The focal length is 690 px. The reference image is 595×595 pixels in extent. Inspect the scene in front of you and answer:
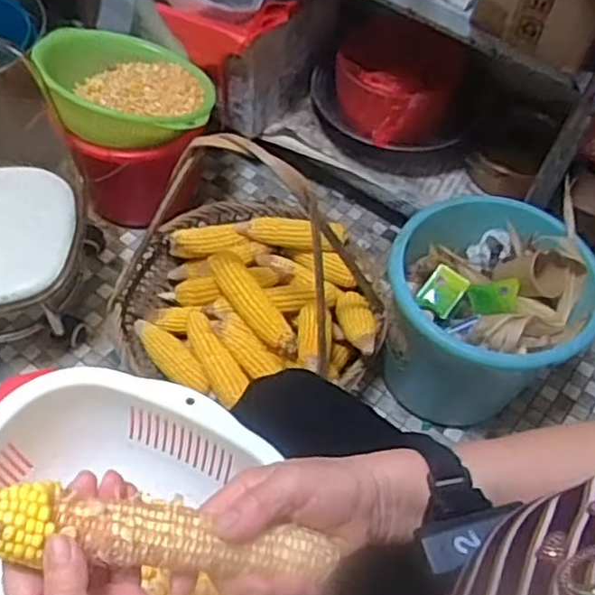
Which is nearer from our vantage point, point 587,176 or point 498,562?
point 498,562

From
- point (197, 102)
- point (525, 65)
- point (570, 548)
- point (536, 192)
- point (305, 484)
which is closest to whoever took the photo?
point (570, 548)

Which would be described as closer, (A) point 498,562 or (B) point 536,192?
(A) point 498,562

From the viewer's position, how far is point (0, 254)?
40.22 inches

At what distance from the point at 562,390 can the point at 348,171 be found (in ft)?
1.741

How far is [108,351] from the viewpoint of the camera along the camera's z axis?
114.2 centimetres

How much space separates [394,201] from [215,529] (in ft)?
3.202

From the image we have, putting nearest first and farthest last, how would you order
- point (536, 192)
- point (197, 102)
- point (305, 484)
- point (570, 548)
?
point (570, 548) → point (305, 484) → point (536, 192) → point (197, 102)

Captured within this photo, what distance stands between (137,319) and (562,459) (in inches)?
32.62

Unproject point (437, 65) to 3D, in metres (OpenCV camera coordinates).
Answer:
(0.218, -0.362, 1.124)

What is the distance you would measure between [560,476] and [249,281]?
709 millimetres

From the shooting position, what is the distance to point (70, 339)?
1140 mm

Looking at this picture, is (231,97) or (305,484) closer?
(305,484)

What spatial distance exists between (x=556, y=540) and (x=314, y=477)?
0.136m

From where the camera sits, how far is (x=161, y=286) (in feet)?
3.974

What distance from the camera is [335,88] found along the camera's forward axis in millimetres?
1187

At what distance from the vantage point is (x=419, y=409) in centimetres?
110.6

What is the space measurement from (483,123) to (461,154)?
7.3cm

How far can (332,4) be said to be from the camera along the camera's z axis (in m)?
1.162

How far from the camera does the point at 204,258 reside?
1.183 meters

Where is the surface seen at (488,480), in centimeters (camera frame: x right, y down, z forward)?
(12.0, 11.5, 43.4)

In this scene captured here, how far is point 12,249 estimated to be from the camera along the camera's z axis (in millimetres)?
1028

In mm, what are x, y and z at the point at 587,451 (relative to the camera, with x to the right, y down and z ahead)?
(182, 97, 439)
